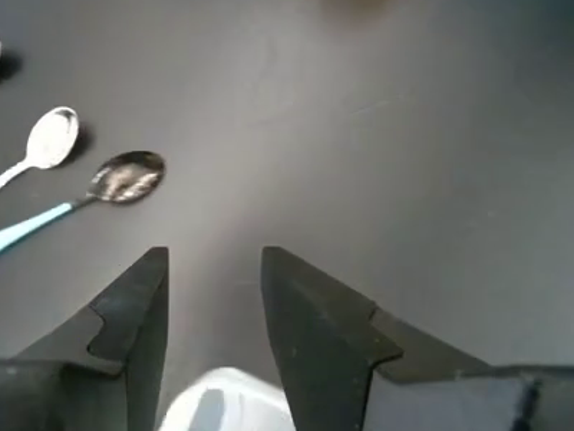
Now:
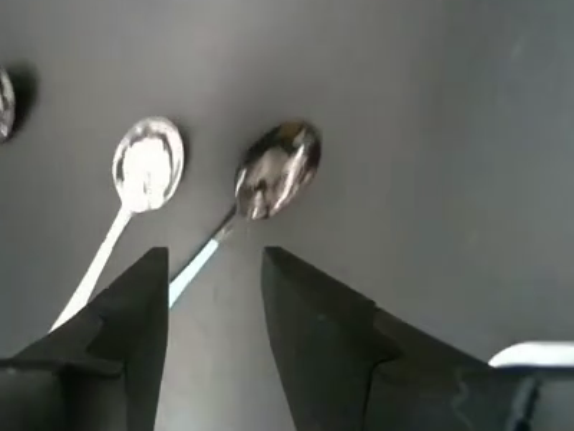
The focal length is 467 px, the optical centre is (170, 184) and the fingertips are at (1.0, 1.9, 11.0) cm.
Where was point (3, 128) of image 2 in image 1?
out of view
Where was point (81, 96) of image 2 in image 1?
[42, 81]
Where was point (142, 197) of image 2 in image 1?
[41, 155]
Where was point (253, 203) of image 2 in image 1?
[106, 191]
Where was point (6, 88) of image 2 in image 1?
out of view
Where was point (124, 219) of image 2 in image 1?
[23, 166]
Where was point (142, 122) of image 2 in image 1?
[66, 109]
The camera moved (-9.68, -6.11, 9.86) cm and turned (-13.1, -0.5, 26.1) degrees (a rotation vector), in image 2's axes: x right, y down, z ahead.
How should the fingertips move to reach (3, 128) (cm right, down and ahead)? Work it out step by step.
In image 1: out of view, so can't triangulate
Depth ≈ 25.2 cm
Right of the camera = (x - centre x) * depth / focal length = (3 - 170) * 25.2 / 467 = -9.0 cm
Down from the camera = (y - centre y) * depth / focal length = (128 - 184) * 25.2 / 467 = -3.0 cm
From the fingertips = (right, down, depth) - fingertips = (-9.0, -3.0, 25.2) - (1.0, 1.9, 11.0) = (-10.0, -4.9, 14.2) cm
Between the fingers? no
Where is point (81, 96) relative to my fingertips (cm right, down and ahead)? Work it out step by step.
In image 1: (42, 81)
Lens distortion: small
With the camera's turn undone = (42, 81) rotated by (13.1, 0.5, -26.1) degrees = (-21, 38)
Shift in x = -21 - 81 = -102 px
Pixels from centre = -21 - 170 = -191 px
Depth = (focal length * move right - pixels from centre * move ahead) / shift = (467 * (-9.68) - (-191) * 9.86) / (-102) = (-4520.56 - (-1883.26)) / (-102) = -2637.3 / (-102) = 25.9 cm
Right of the camera = (x - centre x) * depth / focal length = (81 - 170) * 25.9 / 467 = -4.9 cm
Down from the camera = (y - centre y) * depth / focal length = (96 - 184) * 25.9 / 467 = -4.9 cm
From the fingertips = (right, down, depth) - fingertips = (-4.9, -4.9, 25.9) - (1.0, 1.9, 11.0) = (-5.9, -6.8, 14.9) cm
Between the fingers? no
